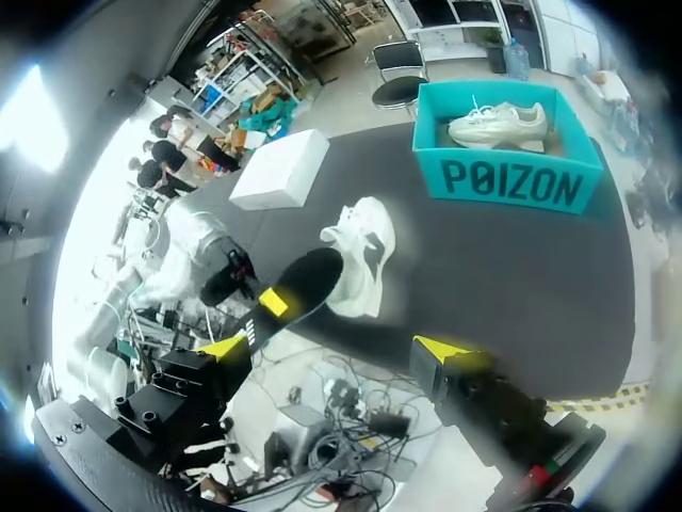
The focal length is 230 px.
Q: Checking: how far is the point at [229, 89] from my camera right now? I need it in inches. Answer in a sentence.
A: Along the camera's viewing axis, the point at [229, 89] is 109.7 inches out.
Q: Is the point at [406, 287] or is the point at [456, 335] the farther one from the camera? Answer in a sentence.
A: From the camera's viewpoint, the farther of the point at [406, 287] and the point at [456, 335] is the point at [406, 287].
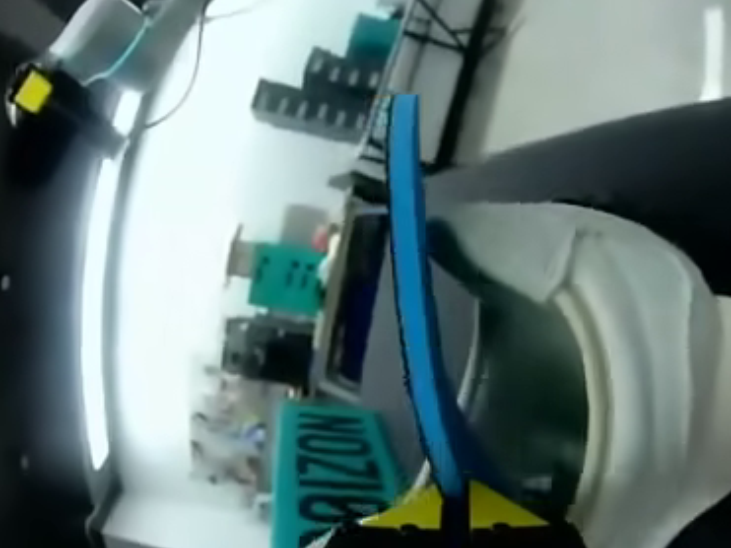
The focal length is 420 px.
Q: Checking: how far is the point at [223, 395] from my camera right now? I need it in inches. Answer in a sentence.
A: Along the camera's viewing axis, the point at [223, 395] is 122.2 inches out.
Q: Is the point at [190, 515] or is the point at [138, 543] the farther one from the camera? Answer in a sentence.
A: From the camera's viewpoint, the farther of the point at [190, 515] and the point at [138, 543] is the point at [190, 515].
